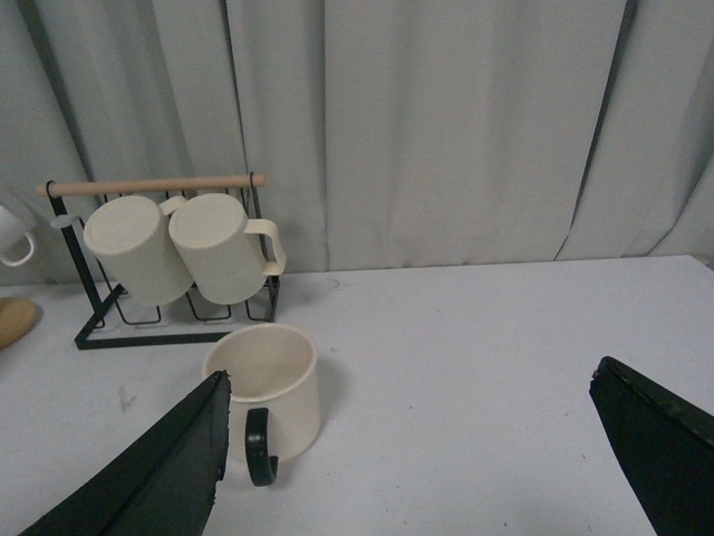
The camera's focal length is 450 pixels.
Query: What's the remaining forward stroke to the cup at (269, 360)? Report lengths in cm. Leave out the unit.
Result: 24.7
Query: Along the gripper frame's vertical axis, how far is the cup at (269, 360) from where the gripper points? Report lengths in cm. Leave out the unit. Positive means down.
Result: 21.2
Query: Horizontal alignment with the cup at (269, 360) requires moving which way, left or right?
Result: left
